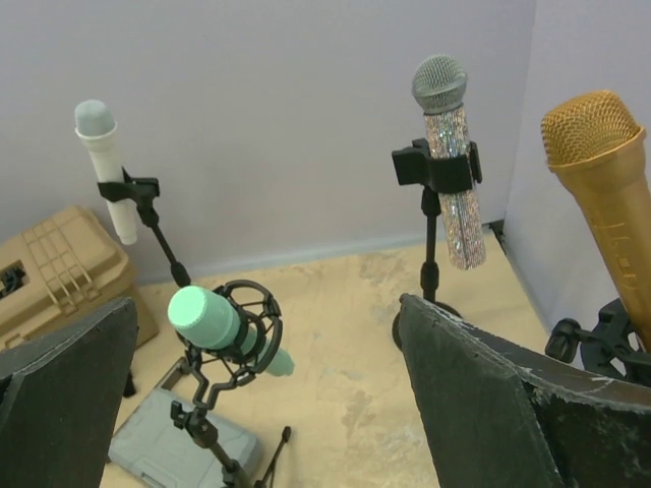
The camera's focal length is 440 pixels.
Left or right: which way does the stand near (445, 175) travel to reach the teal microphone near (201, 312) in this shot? Left.
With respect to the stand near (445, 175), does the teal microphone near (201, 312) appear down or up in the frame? Down.
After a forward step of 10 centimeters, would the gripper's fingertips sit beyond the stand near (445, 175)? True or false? False.
